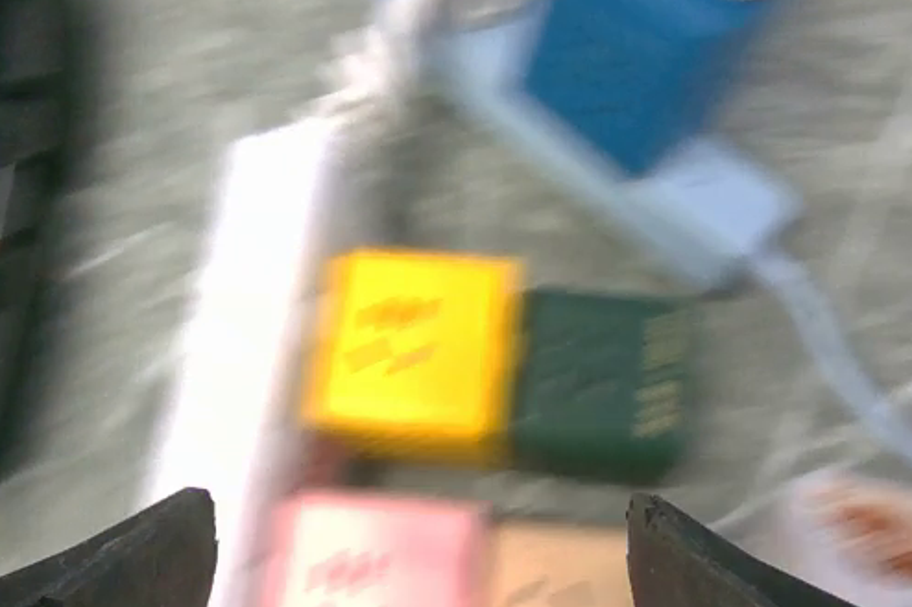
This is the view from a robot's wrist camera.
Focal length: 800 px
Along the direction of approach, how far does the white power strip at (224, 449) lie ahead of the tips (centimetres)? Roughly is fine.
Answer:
6 centimetres ahead.
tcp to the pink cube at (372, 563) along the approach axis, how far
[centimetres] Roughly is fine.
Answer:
3 centimetres from the fingertips.
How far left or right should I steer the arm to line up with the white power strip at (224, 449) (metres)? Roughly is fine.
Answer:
Estimate: 0.06 metres to the left.
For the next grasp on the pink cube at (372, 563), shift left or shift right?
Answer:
Left, that's it.
